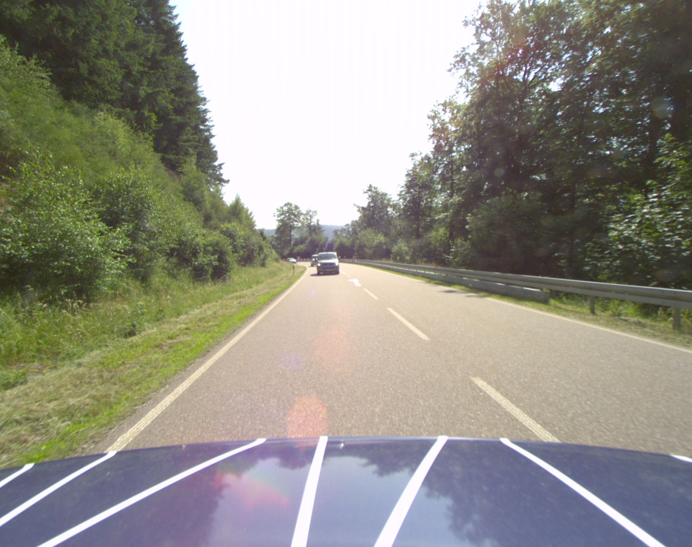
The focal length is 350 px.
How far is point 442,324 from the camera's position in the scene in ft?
27.9

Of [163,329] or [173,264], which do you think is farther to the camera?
[173,264]

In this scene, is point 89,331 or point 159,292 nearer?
point 89,331

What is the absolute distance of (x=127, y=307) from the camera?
9.86 metres

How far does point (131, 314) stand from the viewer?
27.3ft

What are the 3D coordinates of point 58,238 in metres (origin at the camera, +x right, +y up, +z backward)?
(-6.39, 0.78, -7.40)

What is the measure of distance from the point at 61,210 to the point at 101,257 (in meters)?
1.45

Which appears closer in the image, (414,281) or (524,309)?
(524,309)

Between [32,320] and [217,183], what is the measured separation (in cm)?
5722

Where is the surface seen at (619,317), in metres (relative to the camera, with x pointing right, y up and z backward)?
(6.07, -0.96, -8.31)

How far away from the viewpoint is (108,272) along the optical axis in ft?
28.3

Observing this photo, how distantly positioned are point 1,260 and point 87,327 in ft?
6.83

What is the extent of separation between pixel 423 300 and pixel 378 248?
143 feet

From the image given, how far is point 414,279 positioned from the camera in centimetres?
2240

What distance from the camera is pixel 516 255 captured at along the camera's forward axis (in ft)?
55.3

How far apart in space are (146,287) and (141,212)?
8.58 feet

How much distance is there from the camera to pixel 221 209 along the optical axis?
36.4 meters

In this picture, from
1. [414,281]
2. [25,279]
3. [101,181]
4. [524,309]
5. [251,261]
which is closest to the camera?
[25,279]

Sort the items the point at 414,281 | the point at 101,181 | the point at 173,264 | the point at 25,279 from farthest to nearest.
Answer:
the point at 414,281
the point at 173,264
the point at 101,181
the point at 25,279

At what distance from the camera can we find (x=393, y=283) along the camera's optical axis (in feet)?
64.9

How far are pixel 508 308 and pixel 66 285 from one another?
1178cm

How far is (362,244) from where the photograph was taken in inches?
2564

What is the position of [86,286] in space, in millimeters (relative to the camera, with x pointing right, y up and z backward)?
(-6398, -304, -8292)
